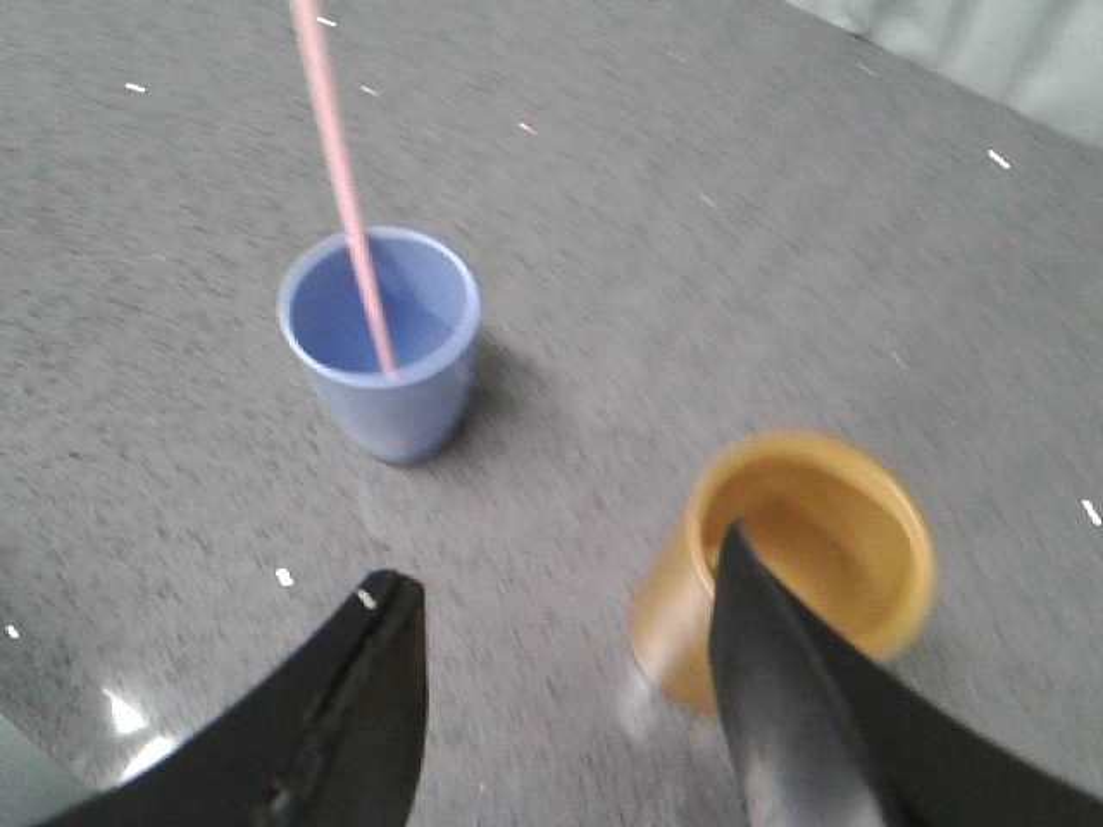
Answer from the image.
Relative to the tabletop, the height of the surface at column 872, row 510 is 11.6 centimeters.
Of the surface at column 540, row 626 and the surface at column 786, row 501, the surface at column 540, row 626 is lower.
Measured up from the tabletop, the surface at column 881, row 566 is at 10.8 centimeters.
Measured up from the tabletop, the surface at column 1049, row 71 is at 3.6 centimeters.
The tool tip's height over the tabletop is 27.7 centimeters.
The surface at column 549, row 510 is 0.0 centimeters above the tabletop.
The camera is 39.4 centimeters above the tabletop.
